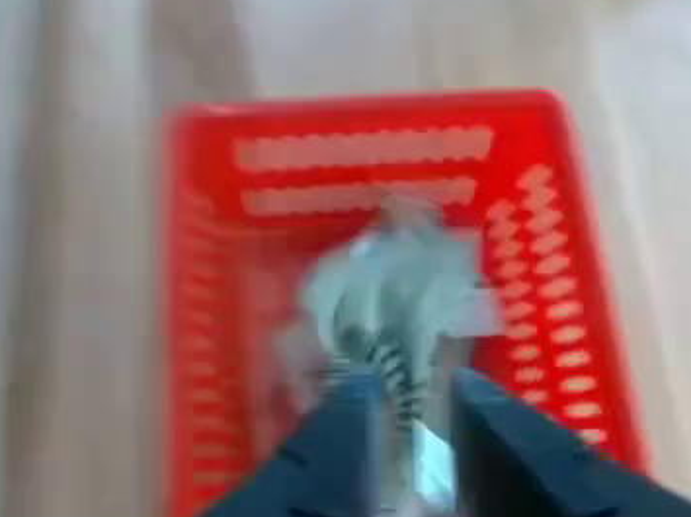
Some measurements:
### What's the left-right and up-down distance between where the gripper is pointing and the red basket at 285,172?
0.03 m to the left / 0.02 m up

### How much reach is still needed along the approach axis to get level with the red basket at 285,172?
0.10 m

